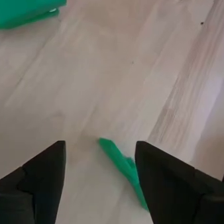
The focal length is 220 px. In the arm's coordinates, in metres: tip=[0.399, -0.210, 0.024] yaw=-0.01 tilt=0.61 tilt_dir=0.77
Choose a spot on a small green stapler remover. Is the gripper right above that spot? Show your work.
Small green stapler remover: pixel (25, 6)
Spot straight below the gripper: (77, 146)
Error right in the picture: about -0.038 m
Error up in the picture: about 0.071 m
Picture right, in the arm's axes = (cos(yaw), sin(yaw)) = (cos(-0.01), sin(-0.01)) = (1.000, -0.010)
Picture up, in the arm's axes = (-sin(yaw), cos(yaw)) = (0.010, 1.000)
Move = error right * picture right + error up * picture up = -0.038 * (1.000, -0.010) + 0.071 * (0.010, 1.000) = (-0.037, 0.071) m
New position = tip + move = (0.399, -0.210) + (-0.037, 0.071) = (0.362, -0.139) m
Distance to move = sqrt((-0.037)^2 + 0.071^2) = 0.080 m
Lined up (within 0.02 m)? 0.080 >= 0.02, so no
